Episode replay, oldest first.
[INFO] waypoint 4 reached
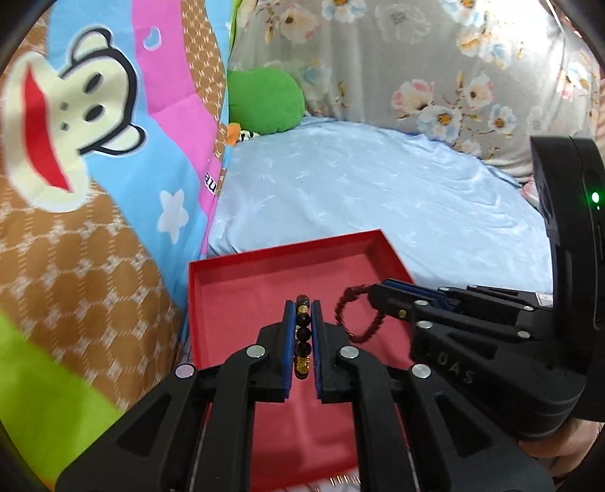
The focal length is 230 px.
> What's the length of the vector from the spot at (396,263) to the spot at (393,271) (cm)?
The 3D distance between the spot at (396,263) and the spot at (393,271) comes to 1.3 cm.
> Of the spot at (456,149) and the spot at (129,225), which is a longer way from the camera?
Of the spot at (456,149) and the spot at (129,225), the one farther from the camera is the spot at (456,149).
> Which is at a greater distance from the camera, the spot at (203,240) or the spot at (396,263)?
Measured from the camera, the farther of the spot at (203,240) and the spot at (396,263) is the spot at (203,240).
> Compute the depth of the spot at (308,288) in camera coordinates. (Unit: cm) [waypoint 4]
The distance from the camera to the spot at (308,288) is 28.2 cm.
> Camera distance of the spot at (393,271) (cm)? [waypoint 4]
Measured from the camera, the spot at (393,271) is 27.4 cm away.
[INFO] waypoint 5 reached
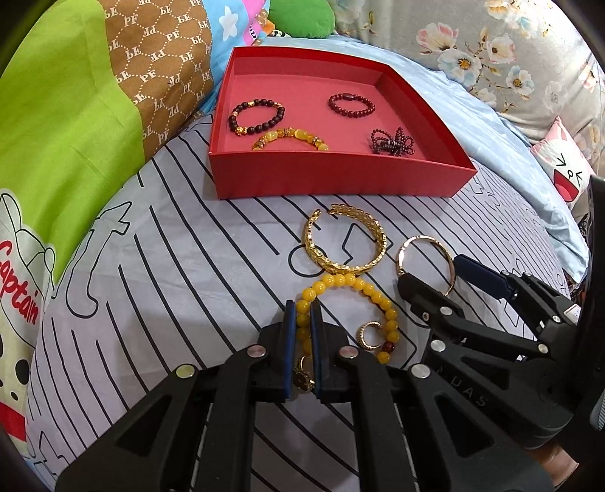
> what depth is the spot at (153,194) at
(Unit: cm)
The spot at (153,194) lies at roughly 15.3 cm from the camera.
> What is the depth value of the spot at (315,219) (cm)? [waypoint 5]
The distance from the camera to the spot at (315,219) is 16.5 cm.
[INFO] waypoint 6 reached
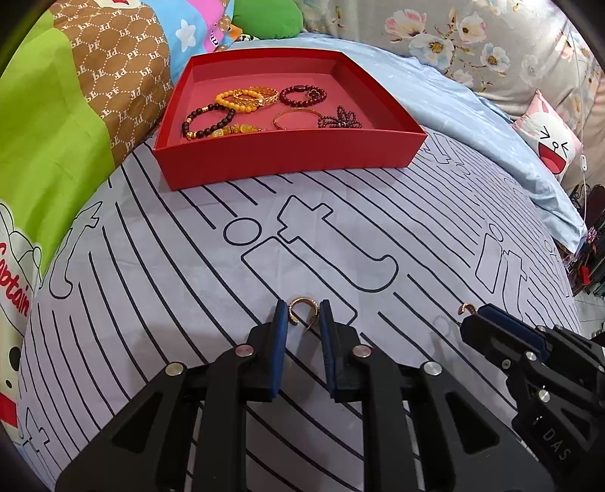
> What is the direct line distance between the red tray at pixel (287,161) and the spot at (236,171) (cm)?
Measured in 3D, the distance from the red tray at pixel (287,161) to the spot at (236,171) is 4.2 cm.
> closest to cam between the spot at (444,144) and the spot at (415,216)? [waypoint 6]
Between the spot at (415,216) and the spot at (444,144), the nearer to the camera turns out to be the spot at (415,216).
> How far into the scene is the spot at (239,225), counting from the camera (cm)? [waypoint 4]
Along the camera's viewing axis, the spot at (239,225) is 34.5 cm out.
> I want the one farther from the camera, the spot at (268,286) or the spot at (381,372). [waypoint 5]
Given the spot at (268,286) and the spot at (381,372), the farther one from the lens is the spot at (268,286).
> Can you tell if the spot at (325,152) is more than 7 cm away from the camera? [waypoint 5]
Yes.
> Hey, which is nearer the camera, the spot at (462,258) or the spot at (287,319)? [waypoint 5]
Of the spot at (462,258) and the spot at (287,319), the camera is closer to the spot at (287,319).
